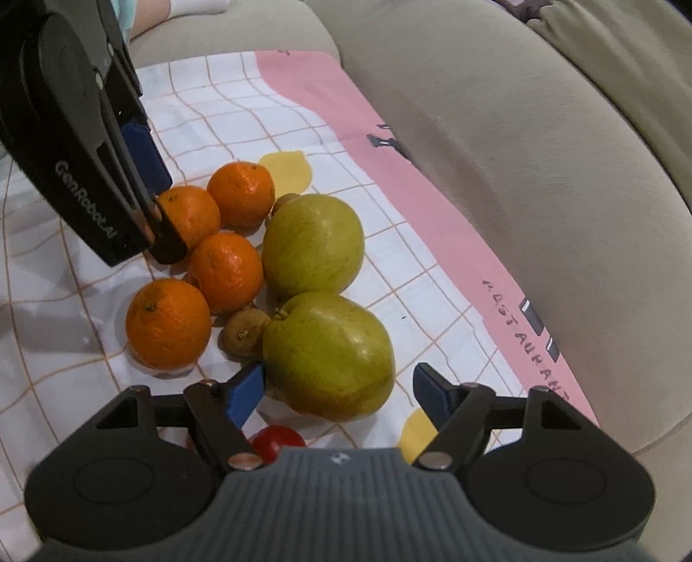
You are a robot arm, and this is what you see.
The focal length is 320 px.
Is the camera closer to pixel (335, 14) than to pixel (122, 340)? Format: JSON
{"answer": false}
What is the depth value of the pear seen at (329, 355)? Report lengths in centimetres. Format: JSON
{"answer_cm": 13.6}
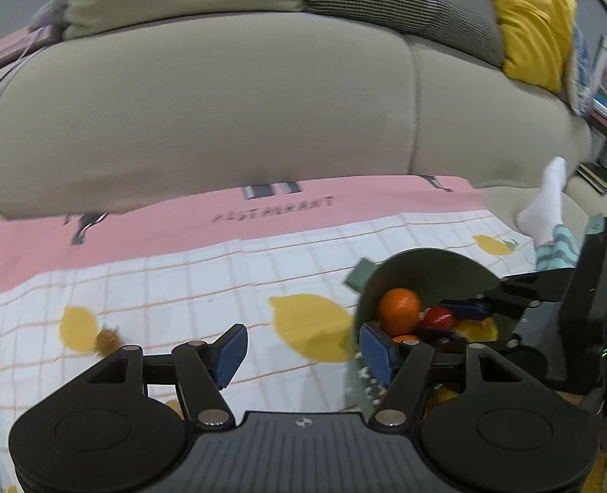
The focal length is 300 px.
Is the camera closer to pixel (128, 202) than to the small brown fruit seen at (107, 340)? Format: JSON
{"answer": false}
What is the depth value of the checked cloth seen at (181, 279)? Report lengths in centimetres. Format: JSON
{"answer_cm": 30.1}
